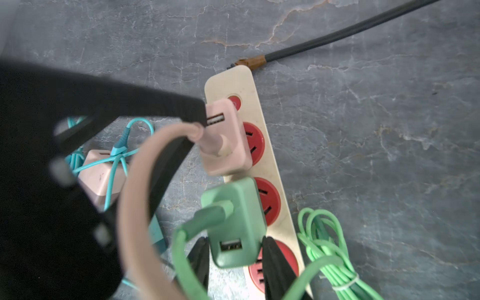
Before approaching the pink adapter at x=232, y=160, the arm must first move zero centimetres left and four centimetres up.
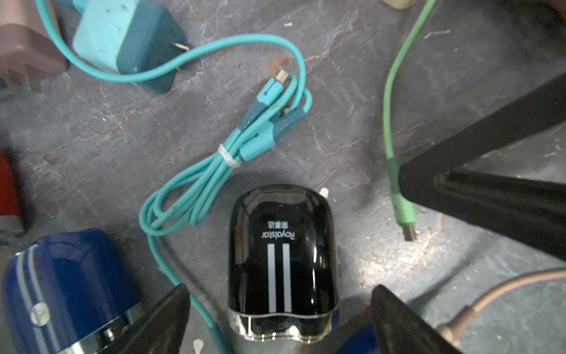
Before approaching the teal charger, the arm must first move eight centimetres left and eleven centimetres up.
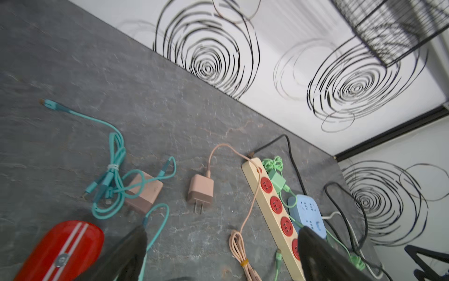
Before approaching the power strip at x=284, y=233, the arm must first move thirteen centimetres right and twenty-two centimetres down.
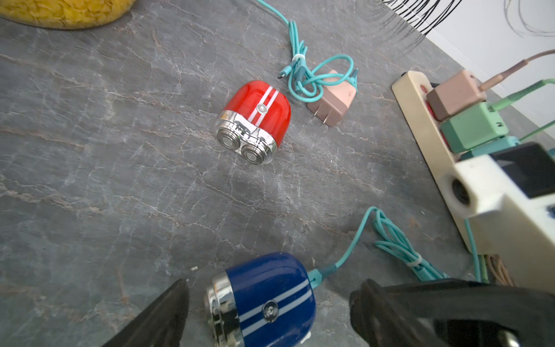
Before approaching the red shaver, the arm must first move two centimetres left and six centimetres up.
